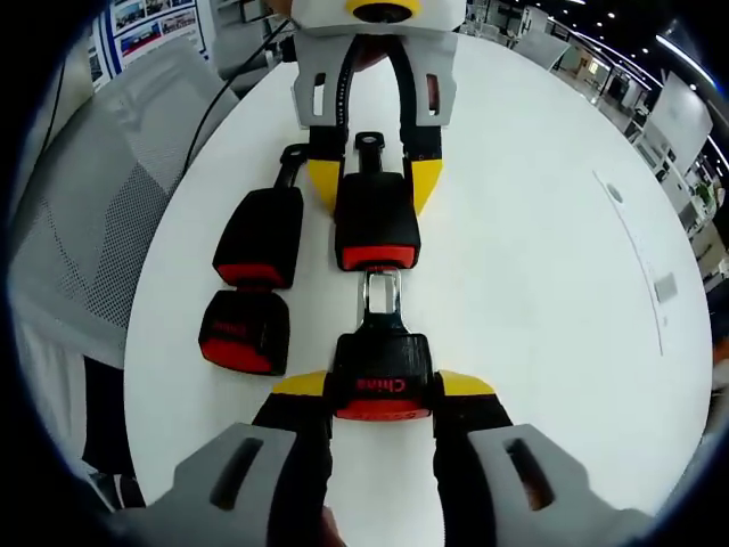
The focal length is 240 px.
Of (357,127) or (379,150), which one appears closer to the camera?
(379,150)

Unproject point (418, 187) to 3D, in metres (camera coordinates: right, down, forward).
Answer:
(0.032, -0.059, 0.158)

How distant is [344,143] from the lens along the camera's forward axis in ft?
0.440

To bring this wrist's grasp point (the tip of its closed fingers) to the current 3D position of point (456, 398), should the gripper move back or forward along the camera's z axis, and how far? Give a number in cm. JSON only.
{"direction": "back", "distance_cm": 4.4}

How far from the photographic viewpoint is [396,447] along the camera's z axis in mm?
112

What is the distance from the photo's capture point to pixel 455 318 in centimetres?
14.9

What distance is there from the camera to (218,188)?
20.1cm

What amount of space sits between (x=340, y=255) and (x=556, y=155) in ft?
1.235

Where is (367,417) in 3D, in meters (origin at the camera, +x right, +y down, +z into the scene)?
(-0.002, 0.072, 0.104)

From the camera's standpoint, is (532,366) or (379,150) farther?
(379,150)

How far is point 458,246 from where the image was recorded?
0.174m

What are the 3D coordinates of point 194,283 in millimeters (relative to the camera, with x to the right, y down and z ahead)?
(-141, 9, 153)

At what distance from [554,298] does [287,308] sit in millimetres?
201

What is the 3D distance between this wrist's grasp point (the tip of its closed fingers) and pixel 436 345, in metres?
0.042

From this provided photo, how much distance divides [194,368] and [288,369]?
0.075 m

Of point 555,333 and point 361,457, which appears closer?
point 361,457

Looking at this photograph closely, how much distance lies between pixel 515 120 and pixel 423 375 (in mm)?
433

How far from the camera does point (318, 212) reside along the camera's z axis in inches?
7.25

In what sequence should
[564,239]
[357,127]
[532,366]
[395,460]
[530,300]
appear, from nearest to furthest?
[395,460] → [532,366] → [530,300] → [564,239] → [357,127]

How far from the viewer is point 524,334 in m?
0.143

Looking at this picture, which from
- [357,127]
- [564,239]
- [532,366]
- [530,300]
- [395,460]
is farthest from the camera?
[357,127]

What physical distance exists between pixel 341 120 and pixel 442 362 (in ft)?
0.525

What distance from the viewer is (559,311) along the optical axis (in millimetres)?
151

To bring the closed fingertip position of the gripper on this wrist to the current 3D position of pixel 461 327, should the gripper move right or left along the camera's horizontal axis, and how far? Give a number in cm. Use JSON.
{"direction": "right", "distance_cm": 5.4}

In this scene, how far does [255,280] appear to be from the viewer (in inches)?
5.46

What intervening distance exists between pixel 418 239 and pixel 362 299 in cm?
5.0

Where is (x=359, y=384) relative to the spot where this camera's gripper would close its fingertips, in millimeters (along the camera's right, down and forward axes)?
(-10, -7, -17)
